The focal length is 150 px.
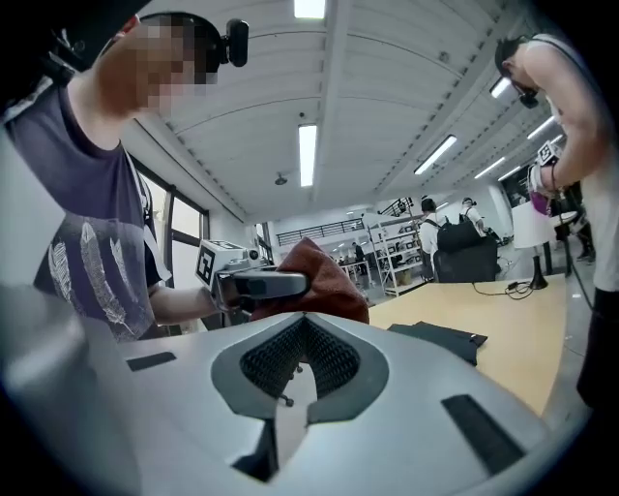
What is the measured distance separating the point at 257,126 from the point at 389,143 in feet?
7.119

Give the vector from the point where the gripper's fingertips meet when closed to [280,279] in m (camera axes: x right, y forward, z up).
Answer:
(-0.025, 0.067, 0.009)

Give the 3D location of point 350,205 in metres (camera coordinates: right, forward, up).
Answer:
(1.170, 3.810, 1.010)

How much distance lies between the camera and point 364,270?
3890mm

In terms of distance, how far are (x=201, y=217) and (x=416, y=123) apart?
406.6 cm

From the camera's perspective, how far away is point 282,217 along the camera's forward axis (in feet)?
12.549

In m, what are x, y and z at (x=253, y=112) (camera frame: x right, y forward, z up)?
(-0.608, 1.288, 1.484)

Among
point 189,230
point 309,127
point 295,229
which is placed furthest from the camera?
point 295,229

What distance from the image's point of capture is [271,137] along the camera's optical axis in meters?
1.693

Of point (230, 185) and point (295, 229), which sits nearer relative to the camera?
point (230, 185)

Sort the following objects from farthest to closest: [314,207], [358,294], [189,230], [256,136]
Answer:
1. [314,207]
2. [189,230]
3. [256,136]
4. [358,294]

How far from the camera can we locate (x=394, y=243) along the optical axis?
10.686 ft

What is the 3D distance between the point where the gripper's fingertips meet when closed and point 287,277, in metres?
0.069

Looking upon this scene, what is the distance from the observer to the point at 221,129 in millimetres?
1353

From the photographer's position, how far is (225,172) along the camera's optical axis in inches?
82.29

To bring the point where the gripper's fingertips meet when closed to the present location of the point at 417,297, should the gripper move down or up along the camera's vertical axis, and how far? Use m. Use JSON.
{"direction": "down", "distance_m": 0.317}

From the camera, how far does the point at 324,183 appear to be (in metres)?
3.050

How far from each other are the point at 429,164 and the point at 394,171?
818mm

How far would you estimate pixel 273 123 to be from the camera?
4.903 ft

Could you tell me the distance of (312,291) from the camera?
0.165 meters

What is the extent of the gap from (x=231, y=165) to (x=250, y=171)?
0.354 metres

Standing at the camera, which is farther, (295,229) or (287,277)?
(295,229)

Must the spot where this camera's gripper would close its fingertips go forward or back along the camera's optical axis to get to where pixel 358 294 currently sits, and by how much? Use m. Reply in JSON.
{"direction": "forward", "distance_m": 0.044}

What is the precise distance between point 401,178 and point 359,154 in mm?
1548

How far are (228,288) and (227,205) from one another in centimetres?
301.8

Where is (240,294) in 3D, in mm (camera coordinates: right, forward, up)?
(-95, 192, -74)

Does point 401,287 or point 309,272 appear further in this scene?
point 401,287
